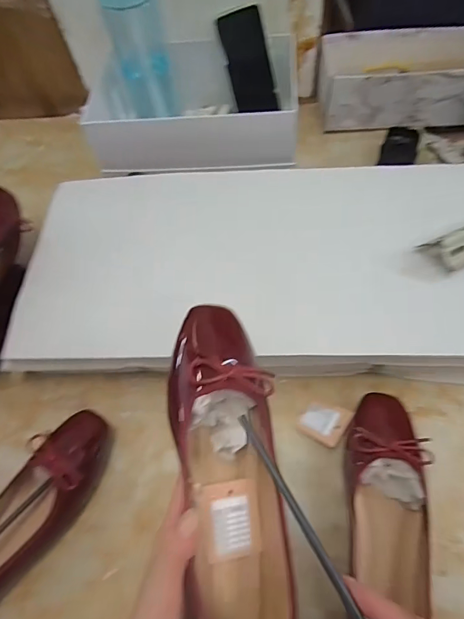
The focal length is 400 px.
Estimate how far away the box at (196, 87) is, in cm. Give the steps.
Opposite edges: (83, 112), (296, 102)
True span ≈ 33.5 cm
Apparent span = √((296 - 83)² + (112 - 102)²) = 213 px
Depth = focal length × true span / apparent span = 400 × 33.5 / 213 = 62.9 cm
